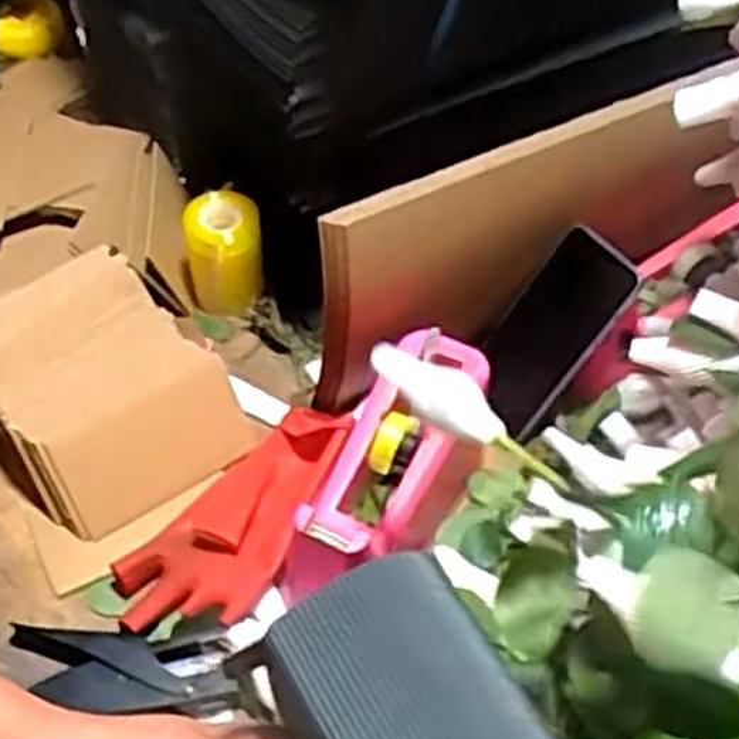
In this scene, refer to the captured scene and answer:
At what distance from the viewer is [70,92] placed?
1.09 m

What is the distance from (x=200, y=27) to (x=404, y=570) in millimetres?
466

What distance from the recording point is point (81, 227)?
36.81 inches

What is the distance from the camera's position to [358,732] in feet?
1.56

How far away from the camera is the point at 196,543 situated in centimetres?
72.3

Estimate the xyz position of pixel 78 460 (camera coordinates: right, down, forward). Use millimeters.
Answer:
(-205, 64, 737)

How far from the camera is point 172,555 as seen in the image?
71.7 cm

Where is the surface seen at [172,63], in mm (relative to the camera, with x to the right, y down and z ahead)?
(-164, -254, 870)

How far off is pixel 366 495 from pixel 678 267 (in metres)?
0.31

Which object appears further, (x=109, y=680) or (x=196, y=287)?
(x=196, y=287)

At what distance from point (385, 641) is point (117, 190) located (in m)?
0.58

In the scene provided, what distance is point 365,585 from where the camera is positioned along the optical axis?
1.636ft

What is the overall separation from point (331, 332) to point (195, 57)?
24.8 cm

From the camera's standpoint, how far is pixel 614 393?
0.80 metres

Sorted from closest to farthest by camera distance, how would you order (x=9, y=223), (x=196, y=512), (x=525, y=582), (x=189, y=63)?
(x=525, y=582) → (x=196, y=512) → (x=189, y=63) → (x=9, y=223)

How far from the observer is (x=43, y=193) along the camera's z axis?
3.037ft

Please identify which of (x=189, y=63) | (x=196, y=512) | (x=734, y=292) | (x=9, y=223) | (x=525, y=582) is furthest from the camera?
(x=9, y=223)

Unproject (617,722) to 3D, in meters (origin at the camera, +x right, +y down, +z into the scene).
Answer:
(0.122, 0.173, 0.517)

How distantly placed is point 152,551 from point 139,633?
58 mm

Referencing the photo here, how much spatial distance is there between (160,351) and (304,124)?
208 mm

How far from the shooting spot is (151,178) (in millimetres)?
936

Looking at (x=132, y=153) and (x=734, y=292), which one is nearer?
(x=734, y=292)

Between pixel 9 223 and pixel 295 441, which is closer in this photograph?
pixel 295 441
